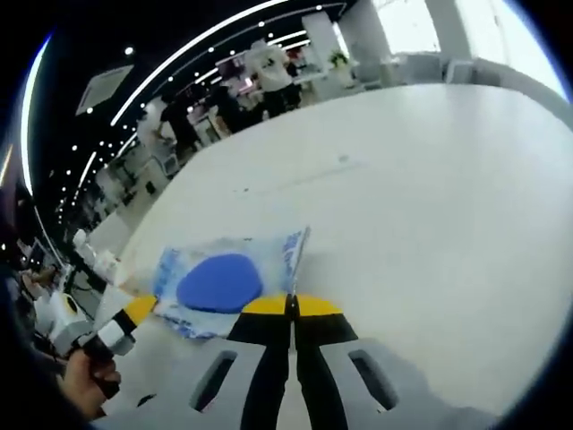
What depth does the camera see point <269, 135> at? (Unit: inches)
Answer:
23.6
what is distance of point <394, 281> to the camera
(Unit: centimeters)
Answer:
14.5
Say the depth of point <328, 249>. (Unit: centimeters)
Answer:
20.0
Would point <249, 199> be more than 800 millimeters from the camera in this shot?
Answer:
no
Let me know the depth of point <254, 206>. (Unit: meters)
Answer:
0.316
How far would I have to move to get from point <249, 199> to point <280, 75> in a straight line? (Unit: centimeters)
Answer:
226.4
